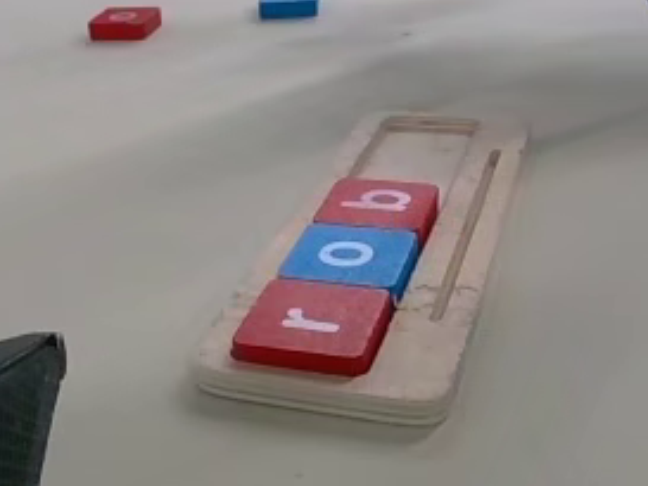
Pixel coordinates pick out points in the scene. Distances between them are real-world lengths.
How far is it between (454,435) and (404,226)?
7.3 centimetres

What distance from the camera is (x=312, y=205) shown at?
0.28 m

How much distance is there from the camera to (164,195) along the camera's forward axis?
1.009 feet

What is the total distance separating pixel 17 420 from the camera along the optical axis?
85mm

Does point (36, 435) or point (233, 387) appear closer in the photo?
point (36, 435)

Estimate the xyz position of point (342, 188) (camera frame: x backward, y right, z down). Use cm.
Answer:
(-27.6, 0.5, -1.5)

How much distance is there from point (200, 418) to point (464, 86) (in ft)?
0.70

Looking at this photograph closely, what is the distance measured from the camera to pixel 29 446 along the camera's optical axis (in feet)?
0.29

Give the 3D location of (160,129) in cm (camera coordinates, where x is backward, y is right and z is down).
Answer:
(-35.8, -6.3, -4.3)

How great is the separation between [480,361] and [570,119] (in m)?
0.16

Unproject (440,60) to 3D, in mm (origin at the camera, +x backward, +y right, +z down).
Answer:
(-406, 50, -78)

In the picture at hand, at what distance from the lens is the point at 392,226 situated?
0.25 metres

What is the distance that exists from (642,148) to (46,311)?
0.20m

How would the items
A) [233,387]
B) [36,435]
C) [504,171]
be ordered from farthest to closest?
[504,171] → [233,387] → [36,435]

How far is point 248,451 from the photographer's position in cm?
19.3

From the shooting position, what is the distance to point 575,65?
1.270 ft

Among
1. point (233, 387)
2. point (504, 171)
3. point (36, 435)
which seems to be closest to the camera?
point (36, 435)

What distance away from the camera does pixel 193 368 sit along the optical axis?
208 millimetres

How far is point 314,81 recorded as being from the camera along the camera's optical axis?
0.39m

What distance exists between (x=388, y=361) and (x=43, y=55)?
317 millimetres

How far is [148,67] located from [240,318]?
0.24 meters

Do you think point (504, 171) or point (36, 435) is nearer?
point (36, 435)
